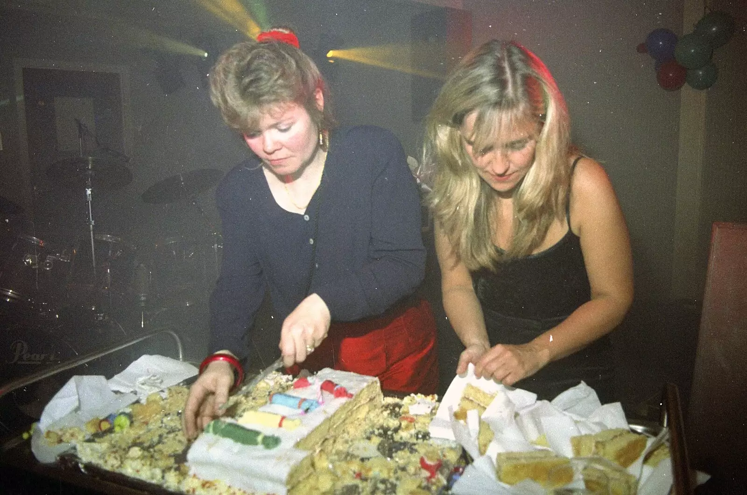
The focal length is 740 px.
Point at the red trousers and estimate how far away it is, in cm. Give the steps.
Pixel: (384, 349)
Edge pixels: (291, 369), (435, 347)
Size in the image = sqrt((435 - 291)^2 + (369 - 347)^2) = 146 px
Physical size: about 34.7 cm
Distance from the camera = focal length * physical size / size in the image = 740 * 34.7 / 146 = 175.9 cm
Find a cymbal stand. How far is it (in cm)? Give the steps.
Pixel: (90, 219)
Edge pixels: (77, 119), (105, 319)
Size in the image = sqrt((105 - 77)^2 + (319 - 119)^2) = 202 px
Physical size: about 86.5 cm
Distance from the camera = focal length * physical size / size in the image = 740 * 86.5 / 202 = 316.9 cm
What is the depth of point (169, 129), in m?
3.935
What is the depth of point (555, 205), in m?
1.585
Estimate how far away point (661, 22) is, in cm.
338.7
